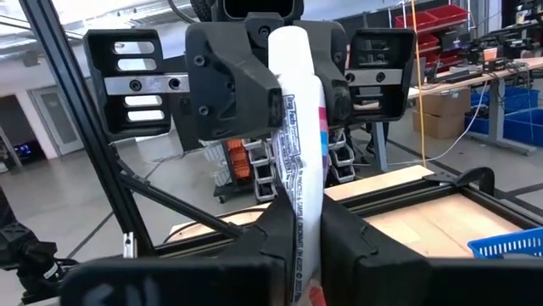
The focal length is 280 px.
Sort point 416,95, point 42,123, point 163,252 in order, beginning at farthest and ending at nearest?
point 42,123
point 416,95
point 163,252

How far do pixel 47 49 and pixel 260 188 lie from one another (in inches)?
76.91

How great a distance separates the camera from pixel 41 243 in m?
0.577

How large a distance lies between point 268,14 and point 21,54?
18.334ft

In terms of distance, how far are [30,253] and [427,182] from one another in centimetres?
88.4

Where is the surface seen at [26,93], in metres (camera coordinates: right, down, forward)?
(-3.951, -1.002, 4.376)

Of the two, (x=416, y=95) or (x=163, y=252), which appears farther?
(x=416, y=95)

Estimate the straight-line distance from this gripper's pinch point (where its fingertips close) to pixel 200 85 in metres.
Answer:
0.076

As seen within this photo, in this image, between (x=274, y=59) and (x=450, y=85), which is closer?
(x=274, y=59)

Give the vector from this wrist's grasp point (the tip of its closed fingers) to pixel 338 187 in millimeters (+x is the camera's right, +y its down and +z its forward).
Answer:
(174, 70, 662)

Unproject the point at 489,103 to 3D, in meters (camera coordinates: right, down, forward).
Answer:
(2.257, -0.545, 2.845)

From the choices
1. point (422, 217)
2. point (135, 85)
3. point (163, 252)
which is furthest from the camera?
point (163, 252)

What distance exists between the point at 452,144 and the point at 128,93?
3395mm

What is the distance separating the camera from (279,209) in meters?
0.086

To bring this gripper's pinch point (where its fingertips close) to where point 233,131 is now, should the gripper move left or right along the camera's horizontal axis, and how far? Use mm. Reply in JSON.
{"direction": "left", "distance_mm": 28}

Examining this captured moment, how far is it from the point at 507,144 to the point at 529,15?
55.91 inches

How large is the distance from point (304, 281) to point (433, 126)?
365.4cm

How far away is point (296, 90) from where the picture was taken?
0.083m

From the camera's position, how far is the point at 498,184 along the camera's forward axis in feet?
6.760

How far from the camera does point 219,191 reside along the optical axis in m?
2.880

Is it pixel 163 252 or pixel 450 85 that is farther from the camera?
pixel 450 85

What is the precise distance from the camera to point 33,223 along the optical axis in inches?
124.58

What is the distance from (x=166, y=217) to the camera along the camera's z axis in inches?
105.63

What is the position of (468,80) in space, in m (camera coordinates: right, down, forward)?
(1.594, -0.611, 2.219)

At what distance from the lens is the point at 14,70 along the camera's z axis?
4.168 meters

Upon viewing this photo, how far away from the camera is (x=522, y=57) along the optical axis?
2.530 meters

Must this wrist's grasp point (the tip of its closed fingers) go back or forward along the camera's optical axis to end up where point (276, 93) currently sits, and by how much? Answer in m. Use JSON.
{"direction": "back", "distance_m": 0.026}
